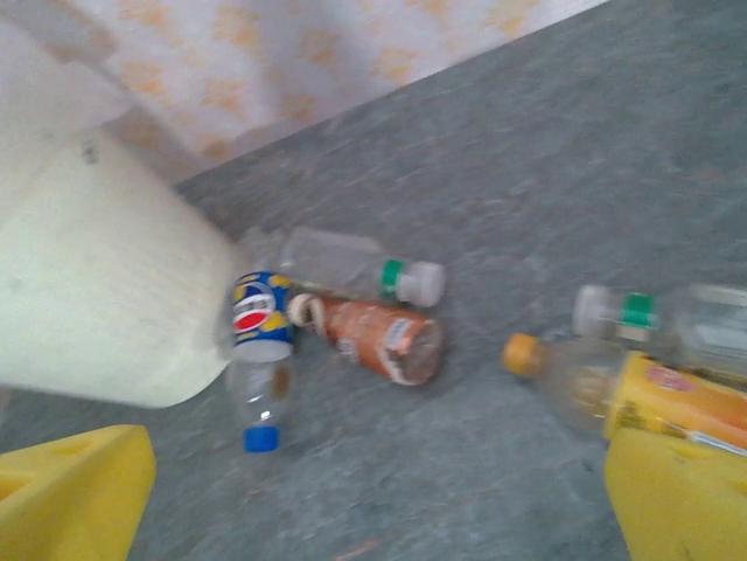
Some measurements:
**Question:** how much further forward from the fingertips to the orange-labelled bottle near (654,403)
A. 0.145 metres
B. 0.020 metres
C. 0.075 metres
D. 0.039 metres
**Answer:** A

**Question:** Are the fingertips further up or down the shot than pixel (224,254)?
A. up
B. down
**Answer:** B

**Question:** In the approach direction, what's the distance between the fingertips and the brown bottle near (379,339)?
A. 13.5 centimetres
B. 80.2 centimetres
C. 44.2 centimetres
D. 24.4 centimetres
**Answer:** D

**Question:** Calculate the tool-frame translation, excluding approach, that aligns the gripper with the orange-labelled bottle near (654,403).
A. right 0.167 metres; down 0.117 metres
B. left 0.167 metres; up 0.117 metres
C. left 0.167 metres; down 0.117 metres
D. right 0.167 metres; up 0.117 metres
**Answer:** A

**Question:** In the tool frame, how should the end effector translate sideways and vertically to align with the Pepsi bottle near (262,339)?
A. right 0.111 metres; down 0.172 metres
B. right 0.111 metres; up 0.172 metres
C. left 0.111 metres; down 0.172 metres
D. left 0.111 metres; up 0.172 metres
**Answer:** C

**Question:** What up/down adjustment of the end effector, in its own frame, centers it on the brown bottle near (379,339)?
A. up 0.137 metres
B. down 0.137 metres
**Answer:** B

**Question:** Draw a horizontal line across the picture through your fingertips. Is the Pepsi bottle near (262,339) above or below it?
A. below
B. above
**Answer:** B

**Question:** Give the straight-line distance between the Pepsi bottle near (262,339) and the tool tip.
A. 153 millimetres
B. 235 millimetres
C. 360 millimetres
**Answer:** C

